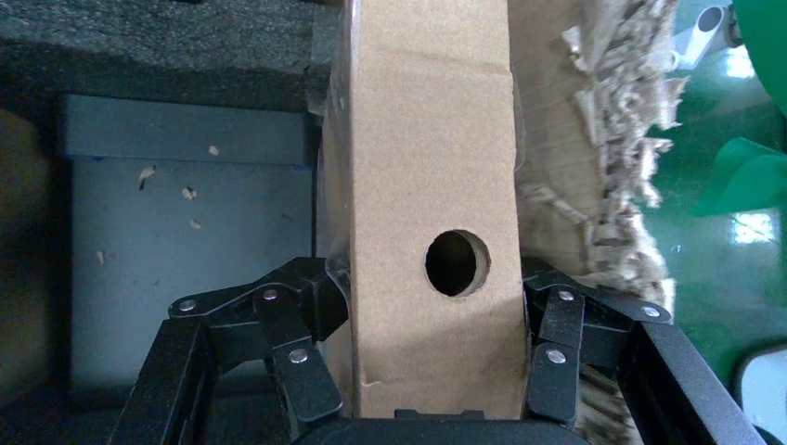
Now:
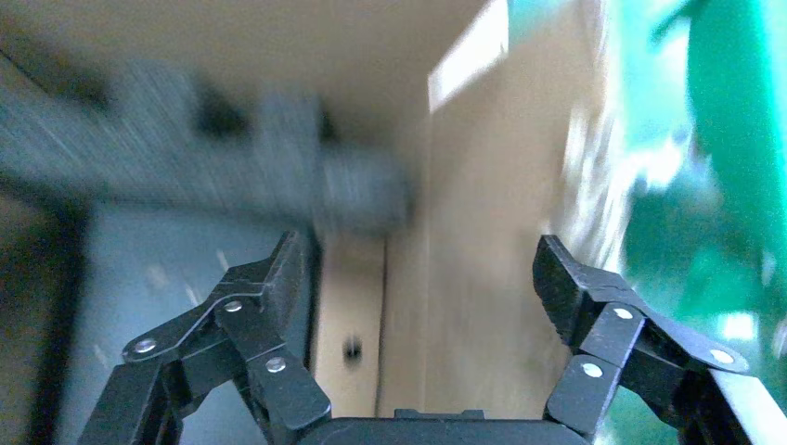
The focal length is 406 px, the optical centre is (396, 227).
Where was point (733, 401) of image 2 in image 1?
on the gripper
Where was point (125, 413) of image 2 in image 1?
on the gripper
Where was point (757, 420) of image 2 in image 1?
on the gripper
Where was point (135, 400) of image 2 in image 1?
on the gripper
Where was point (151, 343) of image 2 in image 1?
on the gripper
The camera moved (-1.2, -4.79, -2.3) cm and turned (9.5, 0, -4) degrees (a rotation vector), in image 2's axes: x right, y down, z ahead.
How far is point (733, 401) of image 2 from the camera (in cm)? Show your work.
In image 1: it moves with the camera, so can't triangulate
Depth by eye ≈ 7.9 cm
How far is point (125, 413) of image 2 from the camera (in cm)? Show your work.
In image 1: it moves with the camera, so can't triangulate
Depth by eye ≈ 7.4 cm
